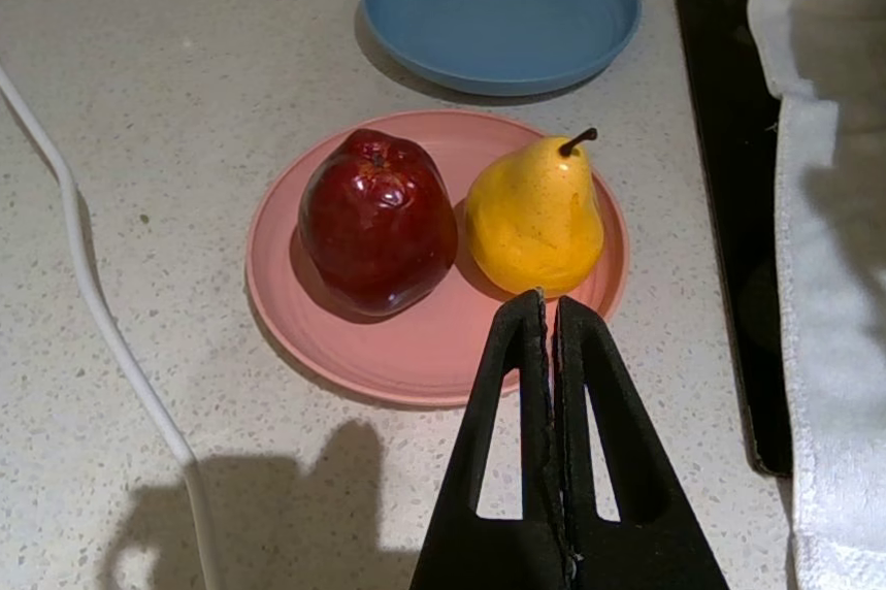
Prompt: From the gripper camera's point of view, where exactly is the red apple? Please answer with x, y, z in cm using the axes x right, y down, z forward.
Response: (-4.2, -4.7, 29.1)

